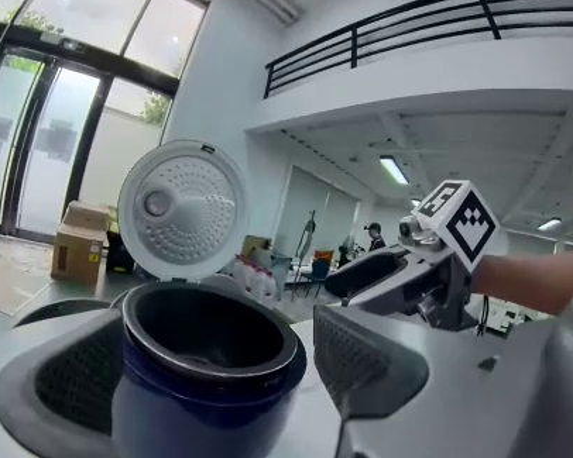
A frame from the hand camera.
Length of the straight line joining the point at x=79, y=234 and the point at x=61, y=140, in cm?
about 165 cm

Length of the straight line joining the point at x=72, y=261 and the point at x=194, y=72, in cm?
about 332 cm

Length of the straight line joining the point at x=110, y=271 and the point at x=40, y=126, in cm?
about 239 cm

Which is the more distant of the point at x=72, y=261 and the point at x=194, y=72?
the point at x=194, y=72

Find which of the point at x=110, y=271 and the point at x=339, y=151 lies farther from the camera.
the point at x=339, y=151

how far away is the point at x=79, y=234 from the camera in this shot
(Unit: cm)
about 156 cm

Give the depth of the point at x=40, y=126 relative to the camera. (Unit: cm)
about 146 cm

How far is the point at x=61, y=140 from me, looking through this camera, in cm?
about 174 cm

